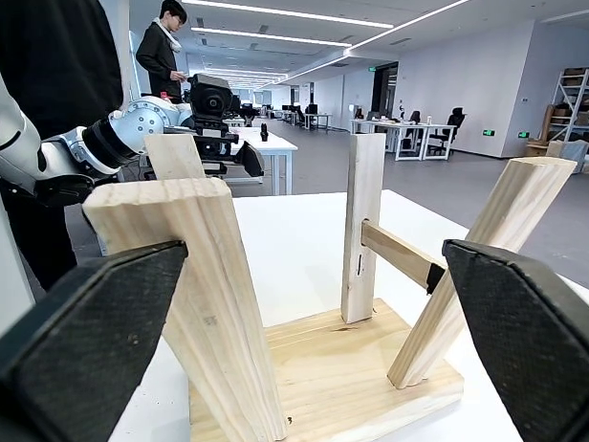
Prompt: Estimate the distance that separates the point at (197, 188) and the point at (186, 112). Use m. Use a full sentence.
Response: The direct distance between the point at (197, 188) and the point at (186, 112) works out to 0.336 metres.

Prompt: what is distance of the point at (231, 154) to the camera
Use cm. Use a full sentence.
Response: The camera sees the point at (231, 154) at a depth of 35.3 centimetres.

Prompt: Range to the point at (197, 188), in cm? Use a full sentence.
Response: Looking through the camera, the point at (197, 188) is about 10.9 centimetres away.

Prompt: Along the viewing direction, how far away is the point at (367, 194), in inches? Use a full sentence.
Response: The distance from the camera to the point at (367, 194) is 11.7 inches.

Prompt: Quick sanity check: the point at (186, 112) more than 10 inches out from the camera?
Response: yes

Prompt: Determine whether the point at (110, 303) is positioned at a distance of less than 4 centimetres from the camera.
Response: no

